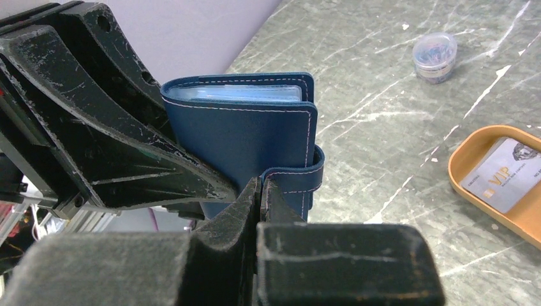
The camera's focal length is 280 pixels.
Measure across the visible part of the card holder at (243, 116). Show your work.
Physical size ≈ 6.7 cm
Edge pixels: (186, 149), (315, 145)
Apparent size = √((315 - 186)² + (149 - 145)²) = 129 px
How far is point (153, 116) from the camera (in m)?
0.151
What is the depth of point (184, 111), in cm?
13.0
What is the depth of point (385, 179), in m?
0.438
